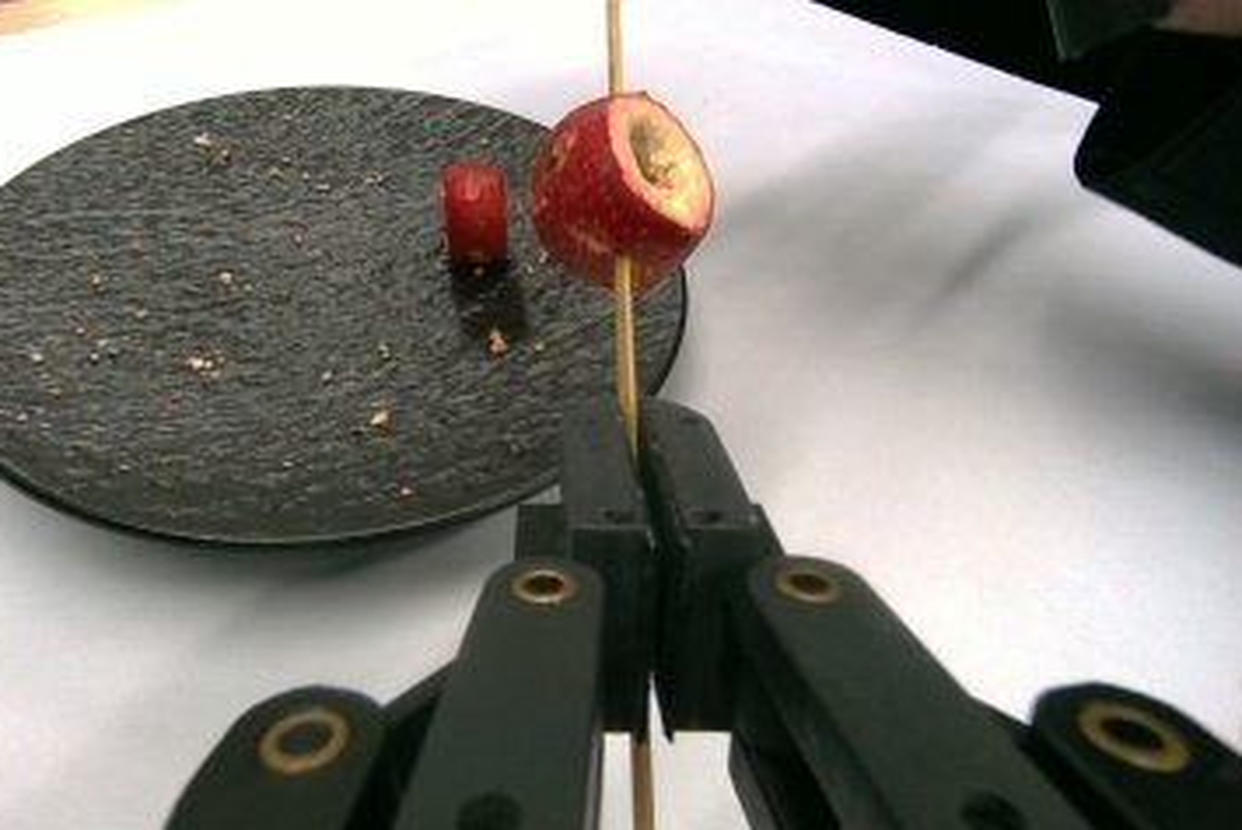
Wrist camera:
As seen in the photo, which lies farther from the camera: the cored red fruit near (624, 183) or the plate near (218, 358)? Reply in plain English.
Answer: Measured from the camera, the farther of the cored red fruit near (624, 183) and the plate near (218, 358) is the plate.
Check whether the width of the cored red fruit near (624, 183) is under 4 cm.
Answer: yes
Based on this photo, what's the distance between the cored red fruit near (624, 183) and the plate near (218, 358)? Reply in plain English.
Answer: A straight line from the cored red fruit near (624, 183) to the plate near (218, 358) would be 14.8 cm long.
